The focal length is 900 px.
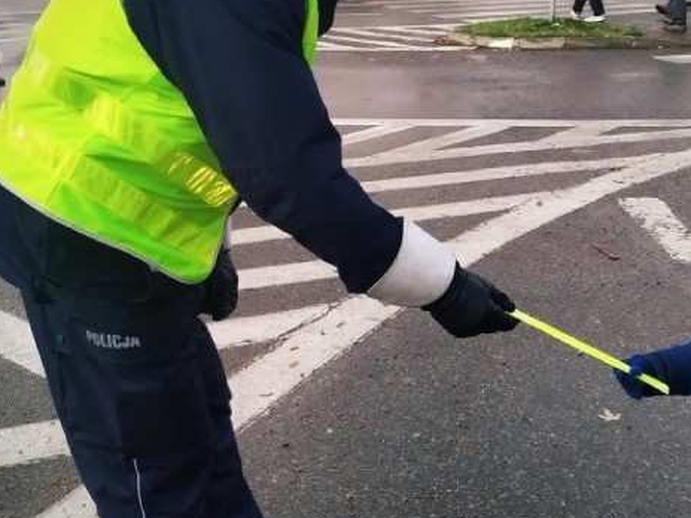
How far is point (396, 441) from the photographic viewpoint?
323cm

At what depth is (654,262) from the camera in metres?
4.80

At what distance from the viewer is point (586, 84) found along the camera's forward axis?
32.8 feet

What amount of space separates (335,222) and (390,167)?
5.27 meters

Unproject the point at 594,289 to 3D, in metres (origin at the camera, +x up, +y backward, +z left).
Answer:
(-0.16, -4.50, -1.27)

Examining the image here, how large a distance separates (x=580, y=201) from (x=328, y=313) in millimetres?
2309

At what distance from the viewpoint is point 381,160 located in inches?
280

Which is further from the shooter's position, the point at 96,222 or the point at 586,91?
the point at 586,91

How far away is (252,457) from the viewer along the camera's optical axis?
319cm

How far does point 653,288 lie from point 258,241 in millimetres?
2313

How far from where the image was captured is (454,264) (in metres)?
1.91

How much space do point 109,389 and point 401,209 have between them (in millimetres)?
4036

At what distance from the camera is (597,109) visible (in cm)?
871

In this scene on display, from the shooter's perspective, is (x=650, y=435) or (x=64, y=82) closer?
(x=64, y=82)

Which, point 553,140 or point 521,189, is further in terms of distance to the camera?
point 553,140

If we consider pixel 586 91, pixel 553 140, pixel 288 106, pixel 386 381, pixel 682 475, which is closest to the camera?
pixel 288 106

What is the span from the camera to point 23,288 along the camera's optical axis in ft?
6.67

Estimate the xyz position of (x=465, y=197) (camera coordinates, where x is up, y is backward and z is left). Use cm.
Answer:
(42, -609, -82)

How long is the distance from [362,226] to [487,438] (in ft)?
5.70

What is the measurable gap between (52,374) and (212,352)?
16.1 inches

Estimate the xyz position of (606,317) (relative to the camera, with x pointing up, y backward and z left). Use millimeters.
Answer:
(-278, -4170, -1234)

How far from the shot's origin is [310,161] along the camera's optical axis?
161cm

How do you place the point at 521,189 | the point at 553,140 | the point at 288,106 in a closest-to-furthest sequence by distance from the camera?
the point at 288,106 < the point at 521,189 < the point at 553,140
